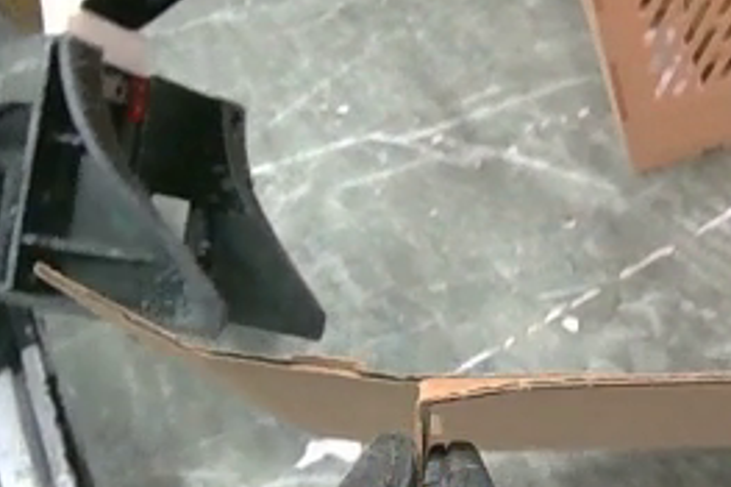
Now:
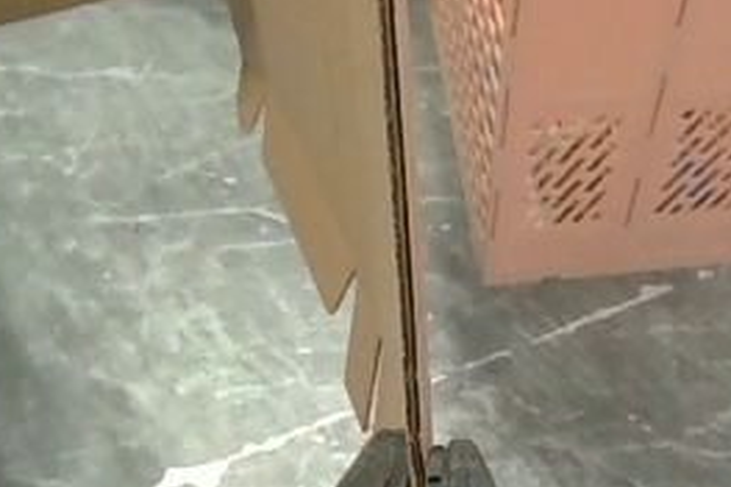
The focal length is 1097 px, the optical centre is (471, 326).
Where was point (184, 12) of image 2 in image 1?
out of view
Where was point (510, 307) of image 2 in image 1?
[667, 194]
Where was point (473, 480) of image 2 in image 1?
on the gripper
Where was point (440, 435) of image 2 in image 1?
[598, 361]
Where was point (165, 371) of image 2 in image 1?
hidden
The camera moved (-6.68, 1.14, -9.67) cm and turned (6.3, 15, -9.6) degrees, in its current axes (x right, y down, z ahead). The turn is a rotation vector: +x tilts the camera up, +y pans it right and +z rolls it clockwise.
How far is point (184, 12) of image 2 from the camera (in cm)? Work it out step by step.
In image 1: out of view, so can't triangulate
Estimated depth ≈ 80.0 cm
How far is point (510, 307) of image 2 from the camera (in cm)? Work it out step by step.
In image 1: (667, 194)
Lens distortion: small
Corrected for the turn = (667, 194) rotated by (-6.3, -15, 9.6) degrees = (387, 326)
Shift in x = 387 - 510 = -123 px
Pixels from centre = 387 - 471 = -84 px
Depth = (focal length · move right - pixels from centre · move ahead) / shift = (1097 · (-6.68) - (-84) · (-9.67)) / (-123) = (-7327.96 - 812.28) / (-123) = -8140.24 / (-123) = 66.2 cm
